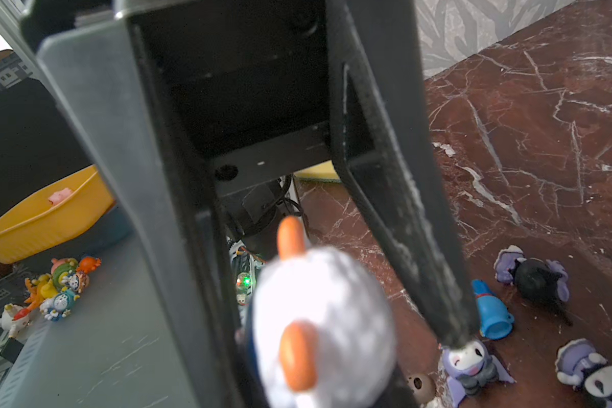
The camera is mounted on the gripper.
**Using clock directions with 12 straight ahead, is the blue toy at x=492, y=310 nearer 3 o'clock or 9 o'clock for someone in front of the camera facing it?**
9 o'clock

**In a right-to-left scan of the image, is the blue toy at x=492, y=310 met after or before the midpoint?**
Before

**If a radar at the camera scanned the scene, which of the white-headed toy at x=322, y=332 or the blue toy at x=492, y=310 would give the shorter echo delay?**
The white-headed toy

